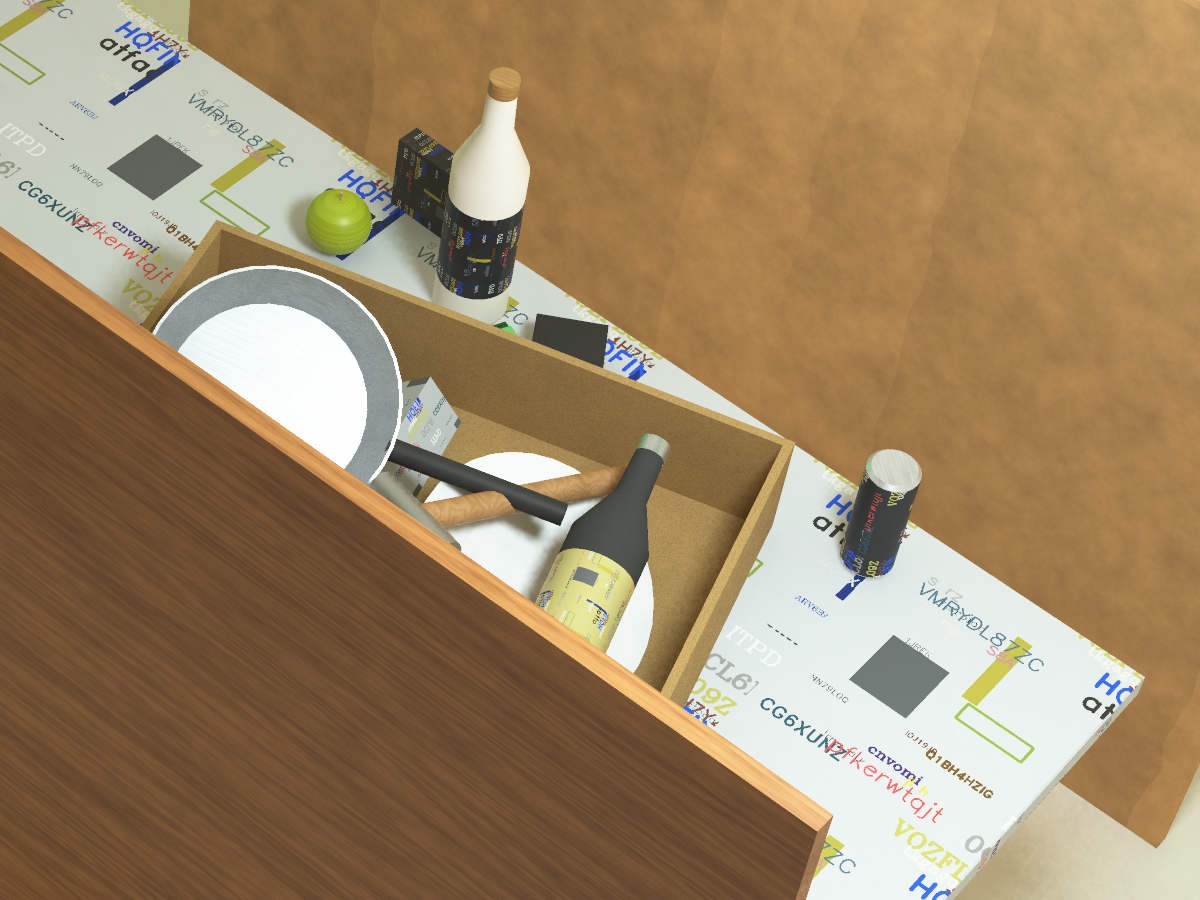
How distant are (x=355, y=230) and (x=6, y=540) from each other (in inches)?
24.30

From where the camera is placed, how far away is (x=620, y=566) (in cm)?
295.6

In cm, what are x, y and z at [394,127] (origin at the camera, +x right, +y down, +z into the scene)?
(-24.3, -38.2, 392.5)

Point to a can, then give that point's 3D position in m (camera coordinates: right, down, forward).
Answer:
(880, 513), at (0.262, 0.059, 3.098)

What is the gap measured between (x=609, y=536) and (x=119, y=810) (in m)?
0.508

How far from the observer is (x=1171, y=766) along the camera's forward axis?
367.7 cm

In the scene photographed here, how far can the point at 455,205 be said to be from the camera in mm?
3214

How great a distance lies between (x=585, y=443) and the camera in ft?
10.518

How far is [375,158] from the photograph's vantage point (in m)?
3.981

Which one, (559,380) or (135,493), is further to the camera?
(559,380)

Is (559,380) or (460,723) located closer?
(460,723)

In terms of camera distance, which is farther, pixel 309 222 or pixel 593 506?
pixel 309 222

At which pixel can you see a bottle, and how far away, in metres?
(484, 209), 3.197 metres

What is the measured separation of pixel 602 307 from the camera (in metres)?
3.865

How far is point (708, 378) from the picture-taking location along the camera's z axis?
12.513 feet

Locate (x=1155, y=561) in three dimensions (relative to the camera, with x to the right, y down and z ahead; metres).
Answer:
(0.589, 0.118, 3.515)

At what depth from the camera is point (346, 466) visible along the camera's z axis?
3.033 m

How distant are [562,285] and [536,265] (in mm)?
40

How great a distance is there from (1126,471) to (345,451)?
895mm
